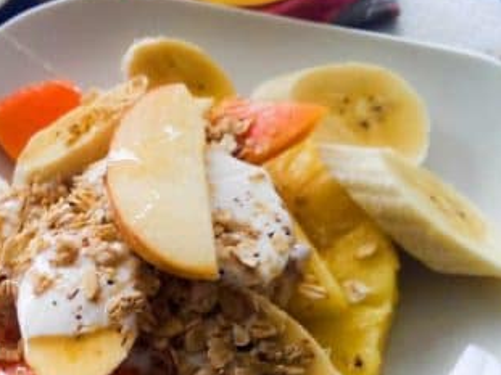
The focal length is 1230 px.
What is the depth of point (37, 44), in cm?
46.2
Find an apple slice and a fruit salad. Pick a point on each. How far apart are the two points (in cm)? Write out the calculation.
Apple slice: pixel (163, 184), depth ≈ 36.4 cm
Fruit salad: pixel (168, 293), depth ≈ 36.3 cm
Gap across the image ≈ 3.2 cm
Depth gap = 36.4 − 36.3 = 0.1 cm
Total distance = √(gap across the image² + depth gap²) = √(3.2² + 0.1²) = 3.2 cm
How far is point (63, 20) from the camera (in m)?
0.465
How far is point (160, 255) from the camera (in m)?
0.348
